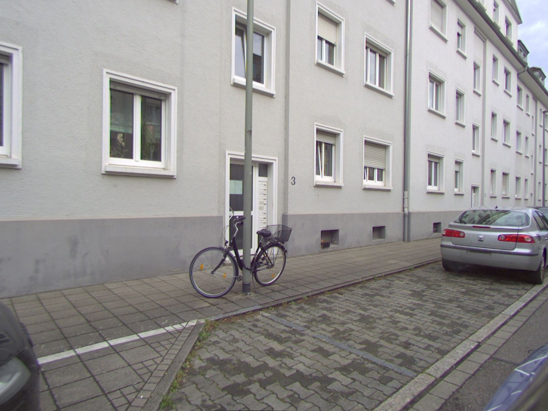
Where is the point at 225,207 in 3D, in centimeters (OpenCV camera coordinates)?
(-104, 4, 715)

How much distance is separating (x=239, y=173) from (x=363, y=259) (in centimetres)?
356

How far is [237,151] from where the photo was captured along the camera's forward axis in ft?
24.0

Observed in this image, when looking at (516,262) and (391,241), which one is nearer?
(516,262)

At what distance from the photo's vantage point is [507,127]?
22.3 meters

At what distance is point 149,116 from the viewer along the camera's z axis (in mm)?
6232

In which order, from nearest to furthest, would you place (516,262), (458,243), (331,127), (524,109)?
1. (516,262)
2. (458,243)
3. (331,127)
4. (524,109)

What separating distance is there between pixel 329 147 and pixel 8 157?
7.74 meters

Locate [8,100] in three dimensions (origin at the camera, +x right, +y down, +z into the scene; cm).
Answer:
(-372, -141, 451)

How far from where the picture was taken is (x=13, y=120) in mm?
4448

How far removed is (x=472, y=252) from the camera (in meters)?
7.00

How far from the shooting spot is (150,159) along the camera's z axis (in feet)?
21.0

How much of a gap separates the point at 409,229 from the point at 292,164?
6.24m

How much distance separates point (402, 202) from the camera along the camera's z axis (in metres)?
12.5

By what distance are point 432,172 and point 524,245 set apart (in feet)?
27.4

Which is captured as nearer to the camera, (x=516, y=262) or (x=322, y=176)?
(x=516, y=262)

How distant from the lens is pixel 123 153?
5.85 meters

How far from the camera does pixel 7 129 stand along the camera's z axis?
4.52m

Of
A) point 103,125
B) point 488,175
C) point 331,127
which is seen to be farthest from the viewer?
point 488,175

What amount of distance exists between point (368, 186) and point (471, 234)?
404 centimetres

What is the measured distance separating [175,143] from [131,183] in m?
1.10

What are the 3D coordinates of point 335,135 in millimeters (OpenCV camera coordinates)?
(1722, -1927, 9805)

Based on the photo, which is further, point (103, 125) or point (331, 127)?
point (331, 127)
